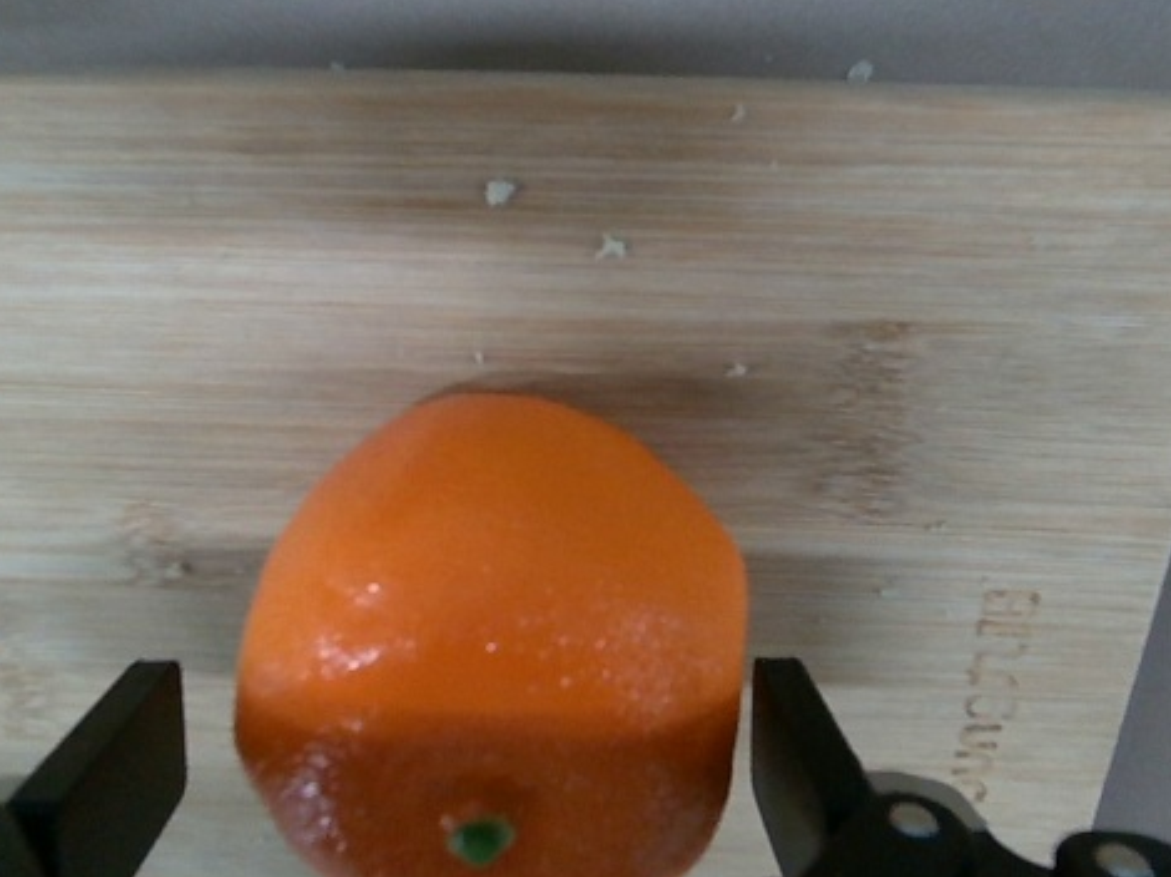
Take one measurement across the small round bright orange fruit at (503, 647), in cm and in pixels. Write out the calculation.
Actual size ≈ 6.8 cm
Edges: (240, 647), (743, 647)
Apparent size = 743 − 240 = 503 px
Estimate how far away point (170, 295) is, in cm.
15.7
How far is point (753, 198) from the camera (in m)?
0.15
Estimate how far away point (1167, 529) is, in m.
0.16
